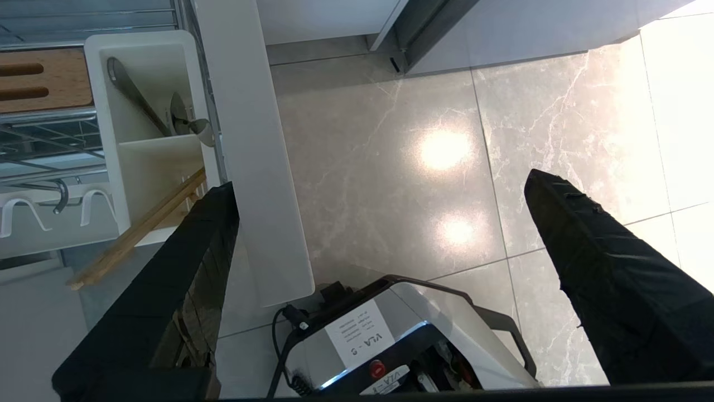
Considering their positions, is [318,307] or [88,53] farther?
[318,307]

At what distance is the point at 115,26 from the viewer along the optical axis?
21.26 inches

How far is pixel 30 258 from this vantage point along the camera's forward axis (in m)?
0.602

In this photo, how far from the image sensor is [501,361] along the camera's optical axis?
708mm

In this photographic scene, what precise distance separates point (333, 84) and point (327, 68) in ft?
0.130

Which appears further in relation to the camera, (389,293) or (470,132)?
(470,132)

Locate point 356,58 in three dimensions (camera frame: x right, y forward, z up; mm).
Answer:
(-1, 865, 356)

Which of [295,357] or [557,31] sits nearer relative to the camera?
[295,357]

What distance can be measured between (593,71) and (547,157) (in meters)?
0.281

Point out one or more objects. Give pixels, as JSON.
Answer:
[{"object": "white utensil cup", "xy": [148, 129]}]

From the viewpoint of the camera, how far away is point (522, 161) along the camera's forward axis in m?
0.972

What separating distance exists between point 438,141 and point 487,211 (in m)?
0.230

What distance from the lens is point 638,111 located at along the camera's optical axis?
103.4cm

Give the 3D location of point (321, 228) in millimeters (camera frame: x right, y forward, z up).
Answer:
(-82, 858, -48)

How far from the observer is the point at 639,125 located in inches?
40.81

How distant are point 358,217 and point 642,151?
86.4 cm

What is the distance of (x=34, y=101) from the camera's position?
0.276 metres

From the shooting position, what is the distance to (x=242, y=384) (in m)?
0.852
